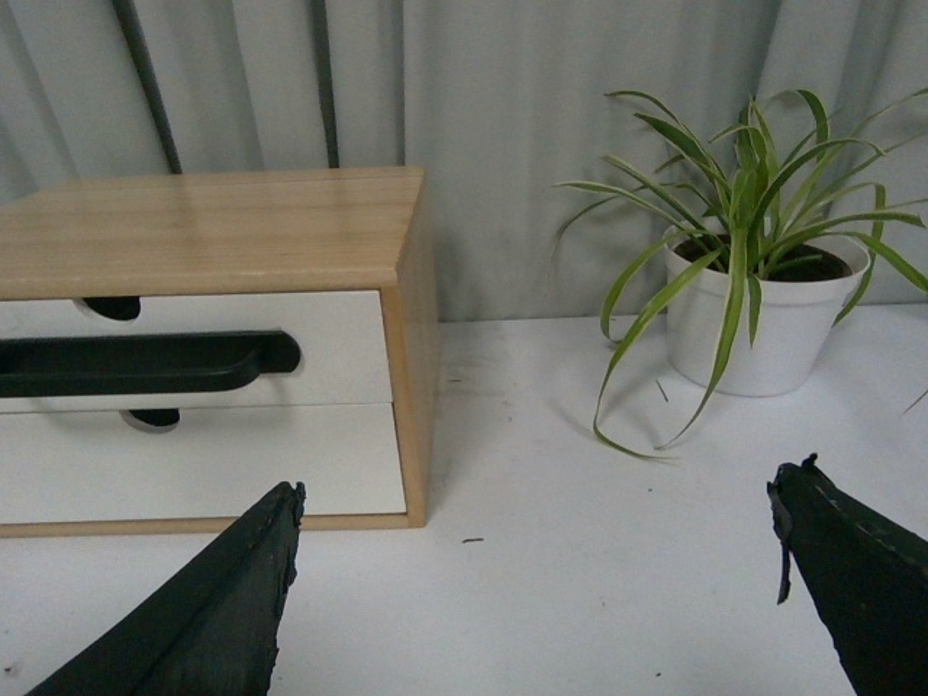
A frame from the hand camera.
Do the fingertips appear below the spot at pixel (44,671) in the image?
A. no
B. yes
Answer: A.
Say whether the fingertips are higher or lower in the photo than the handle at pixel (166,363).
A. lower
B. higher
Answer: A.
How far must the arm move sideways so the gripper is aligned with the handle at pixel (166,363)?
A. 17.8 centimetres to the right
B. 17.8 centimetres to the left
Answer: B.
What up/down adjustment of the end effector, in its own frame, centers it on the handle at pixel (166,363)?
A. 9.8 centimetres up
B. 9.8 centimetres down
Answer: B.
